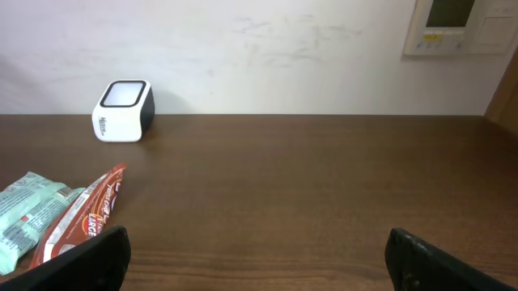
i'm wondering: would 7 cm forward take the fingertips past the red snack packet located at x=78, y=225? No
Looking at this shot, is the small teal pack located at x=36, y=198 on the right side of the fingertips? No
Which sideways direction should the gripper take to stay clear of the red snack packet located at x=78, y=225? Right
